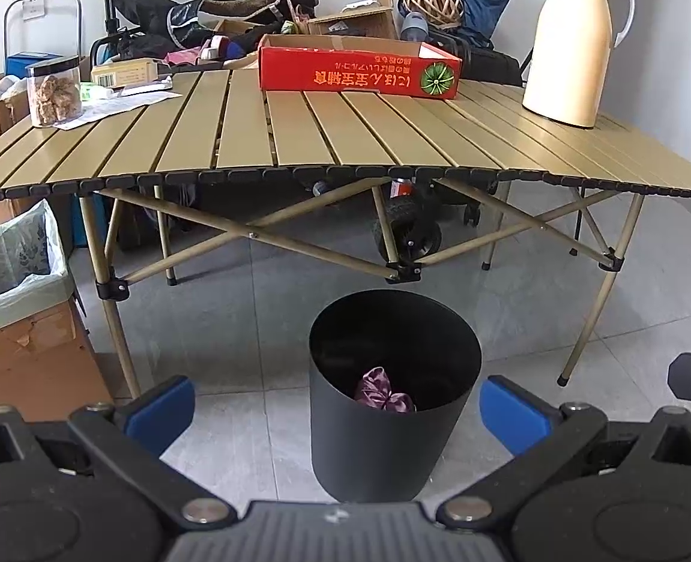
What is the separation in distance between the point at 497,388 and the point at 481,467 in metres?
0.68

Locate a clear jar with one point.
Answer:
(54, 92)

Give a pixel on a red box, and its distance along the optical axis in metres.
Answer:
[359,73], 0.672 metres

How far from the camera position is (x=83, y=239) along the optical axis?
113.9cm

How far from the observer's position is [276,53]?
63.5 centimetres

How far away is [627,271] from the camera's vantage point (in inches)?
49.84

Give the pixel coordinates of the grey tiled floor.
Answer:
(247,325)

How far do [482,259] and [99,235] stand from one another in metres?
1.03

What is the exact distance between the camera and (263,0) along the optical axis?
3.707ft

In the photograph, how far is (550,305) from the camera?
43.26 inches

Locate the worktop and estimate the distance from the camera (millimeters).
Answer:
(319, 133), 502 millimeters

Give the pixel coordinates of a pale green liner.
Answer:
[3, 283]

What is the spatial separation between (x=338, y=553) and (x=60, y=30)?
1628 millimetres

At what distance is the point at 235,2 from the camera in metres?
1.14

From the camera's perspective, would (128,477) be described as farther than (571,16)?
No

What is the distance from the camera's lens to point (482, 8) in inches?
45.32

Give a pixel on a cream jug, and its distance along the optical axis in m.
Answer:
(571,49), 0.620 m

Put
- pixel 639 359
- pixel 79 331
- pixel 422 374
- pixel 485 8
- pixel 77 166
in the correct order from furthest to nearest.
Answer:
pixel 485 8, pixel 639 359, pixel 422 374, pixel 79 331, pixel 77 166

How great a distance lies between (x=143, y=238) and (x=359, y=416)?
883 millimetres

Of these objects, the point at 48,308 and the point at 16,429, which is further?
the point at 48,308

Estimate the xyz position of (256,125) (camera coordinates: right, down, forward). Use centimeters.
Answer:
(-10.9, -19.0, 51.9)

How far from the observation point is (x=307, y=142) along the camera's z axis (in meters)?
0.47

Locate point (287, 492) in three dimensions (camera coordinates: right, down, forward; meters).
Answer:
(-0.092, 0.339, 0.658)
